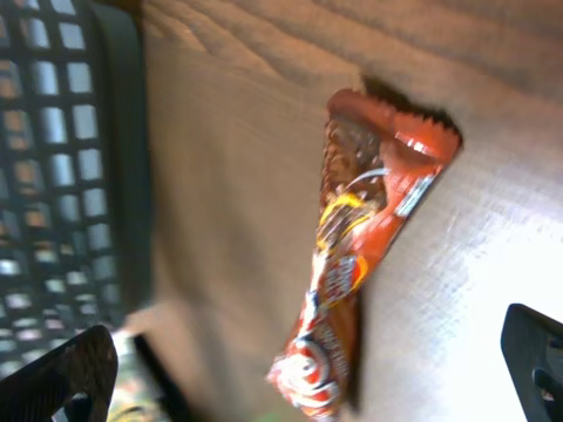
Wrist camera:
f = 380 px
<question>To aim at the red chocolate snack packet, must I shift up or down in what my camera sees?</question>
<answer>up</answer>
